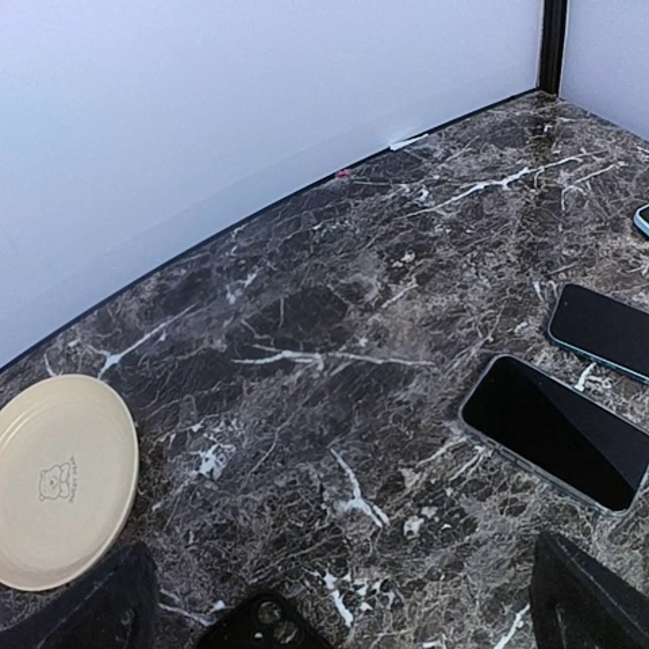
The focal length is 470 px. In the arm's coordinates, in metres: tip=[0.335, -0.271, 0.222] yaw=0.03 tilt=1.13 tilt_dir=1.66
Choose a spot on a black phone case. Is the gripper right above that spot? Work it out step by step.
Black phone case: at (265, 622)
Spot straight below the gripper: (386, 624)
Gap right in the image ≈ -0.078 m
Gap up in the image ≈ 0.002 m
Image right, in the arm's axes = (cos(yaw), sin(yaw)) = (cos(0.03), sin(0.03)) = (1.000, 0.030)
Image up, in the arm's axes = (-sin(yaw), cos(yaw)) = (-0.030, 1.000)
Move = gap right · image right + gap up · image up = -0.078 · (1.000, 0.030) + 0.002 · (-0.030, 1.000) = (-0.078, 0.000) m
Goal = tip + move = (0.335, -0.271) + (-0.078, 0.000) = (0.257, -0.271) m
Distance to move = √((-0.078)² + 0.000²) = 0.078 m
Lined up (within 0.02 m)? 0.078 ≥ 0.02, so no
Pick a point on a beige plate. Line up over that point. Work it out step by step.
Beige plate: at (52, 476)
Spot straight below the gripper: (386, 624)
Gap right in the image ≈ -0.282 m
Gap up in the image ≈ 0.104 m
Image right, in the arm's axes = (cos(yaw), sin(yaw)) = (cos(0.03), sin(0.03)) = (1.000, 0.030)
Image up, in the arm's axes = (-sin(yaw), cos(yaw)) = (-0.030, 1.000)
Move = gap right · image right + gap up · image up = -0.282 · (1.000, 0.030) + 0.104 · (-0.030, 1.000) = (-0.285, 0.096) m
Goal = tip + move = (0.335, -0.271) + (-0.285, 0.096) = (0.050, -0.175) m
Distance to move = √((-0.285)² + 0.096²) = 0.301 m
Lined up to begin with (within 0.02 m)? 0.301 ≥ 0.02, so no
